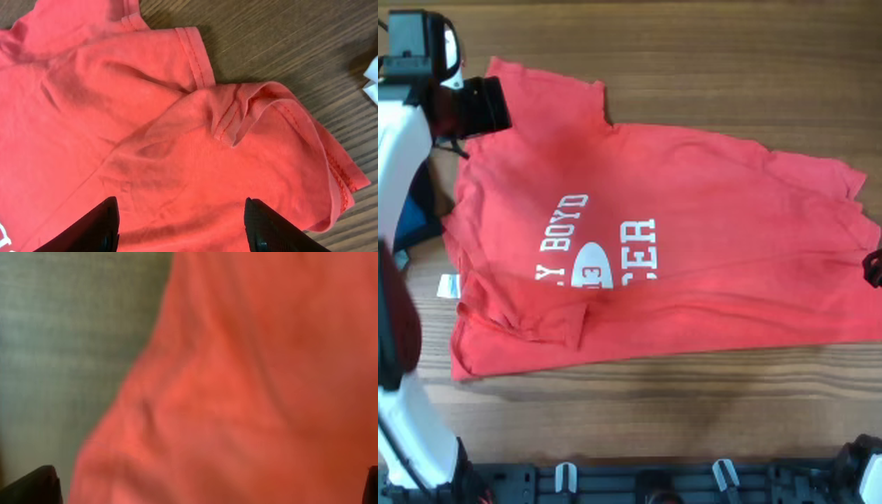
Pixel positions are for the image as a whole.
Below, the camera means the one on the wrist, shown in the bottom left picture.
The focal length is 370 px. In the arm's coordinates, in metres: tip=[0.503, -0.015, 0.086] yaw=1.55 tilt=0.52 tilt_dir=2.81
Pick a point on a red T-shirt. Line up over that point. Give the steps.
Red T-shirt: pixel (307, 376)
Going straight down, the gripper lands at: (181, 425)
Error right in the picture ≈ 0.069 m
Error up in the picture ≈ 0.026 m
Picture right, in the arm's axes = (cos(yaw), sin(yaw)) = (cos(1.55), sin(1.55)) = (0.021, 1.000)
Picture up, in the arm's axes = (-sin(yaw), cos(yaw)) = (-1.000, 0.021)
Move = error right × picture right + error up × picture up = 0.069 × (0.021, 1.000) + 0.026 × (-1.000, 0.021) = (-0.025, 0.070) m
New position = tip + move = (0.503, -0.015) + (-0.025, 0.070) = (0.478, 0.055) m
Length of the move = √((-0.025)² + 0.070²) = 0.074 m
Lined up before moving (within 0.02 m)? 0.074 ≥ 0.02, so no
